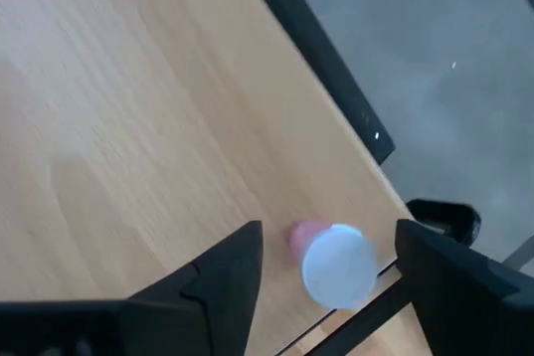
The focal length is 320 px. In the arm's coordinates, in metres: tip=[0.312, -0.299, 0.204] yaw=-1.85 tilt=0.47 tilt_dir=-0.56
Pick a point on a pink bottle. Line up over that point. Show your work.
Pink bottle: at (329, 259)
Going straight down, the gripper lands at: (335, 232)
Offset right in the picture ≈ -0.002 m
Offset up in the picture ≈ -0.008 m
Picture right, in the arm's axes = (cos(yaw), sin(yaw)) = (cos(-1.85), sin(-1.85)) = (-0.276, -0.961)
Picture up, in the arm's axes = (-sin(yaw), cos(yaw)) = (0.961, -0.276)
Move = offset right × picture right + offset up × picture up = -0.002 × (-0.276, -0.961) + (-0.008) × (0.961, -0.276) = (-0.007, 0.004) m
Goal = tip + move = (0.312, -0.299) + (-0.007, 0.004) = (0.305, -0.295) m
Length of the move = √((-0.007)² + 0.004²) = 0.008 m
Already lined up (within 0.02 m)? 0.008 < 0.02, so yes
